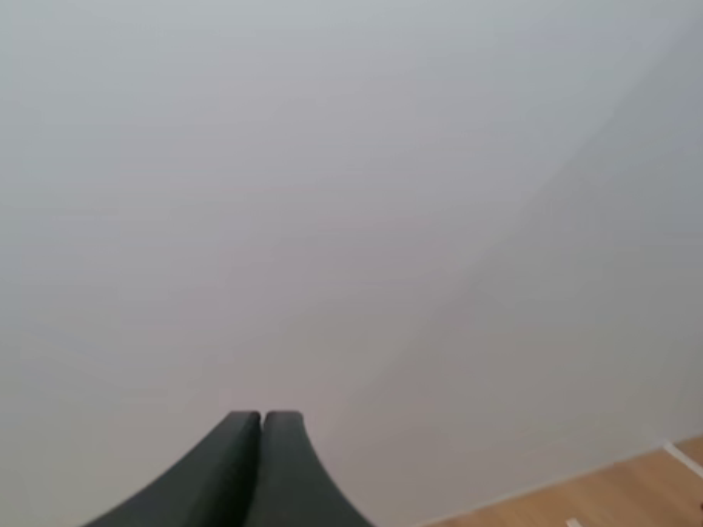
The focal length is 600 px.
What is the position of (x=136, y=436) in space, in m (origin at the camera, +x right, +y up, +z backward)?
(-0.199, -0.161, -0.540)

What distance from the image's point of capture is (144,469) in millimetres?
552

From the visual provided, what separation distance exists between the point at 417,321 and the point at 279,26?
0.945 ft

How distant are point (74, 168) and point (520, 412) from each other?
0.49 m

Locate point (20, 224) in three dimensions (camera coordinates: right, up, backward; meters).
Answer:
(-0.258, 0.031, -0.457)

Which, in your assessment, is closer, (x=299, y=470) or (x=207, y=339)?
(x=299, y=470)

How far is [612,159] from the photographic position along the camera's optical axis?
0.57 m

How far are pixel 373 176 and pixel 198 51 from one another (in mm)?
173

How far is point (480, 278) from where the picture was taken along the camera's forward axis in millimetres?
579

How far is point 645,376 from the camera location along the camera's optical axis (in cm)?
67.1

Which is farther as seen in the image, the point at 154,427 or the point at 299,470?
the point at 154,427

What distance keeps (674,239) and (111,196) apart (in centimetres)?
54.4

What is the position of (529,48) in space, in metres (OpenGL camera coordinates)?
(0.151, 0.183, -0.520)

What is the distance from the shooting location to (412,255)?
553 millimetres

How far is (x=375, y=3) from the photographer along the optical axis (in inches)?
18.70

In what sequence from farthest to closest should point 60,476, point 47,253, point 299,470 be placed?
point 60,476, point 47,253, point 299,470

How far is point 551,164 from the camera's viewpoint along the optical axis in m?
0.56

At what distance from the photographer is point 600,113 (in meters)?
0.56

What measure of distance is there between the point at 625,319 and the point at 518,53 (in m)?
0.30

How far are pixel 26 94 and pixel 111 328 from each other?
19.6cm

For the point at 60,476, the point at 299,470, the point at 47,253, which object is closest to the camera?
the point at 299,470

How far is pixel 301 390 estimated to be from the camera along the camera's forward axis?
56.8cm

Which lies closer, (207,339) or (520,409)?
(207,339)
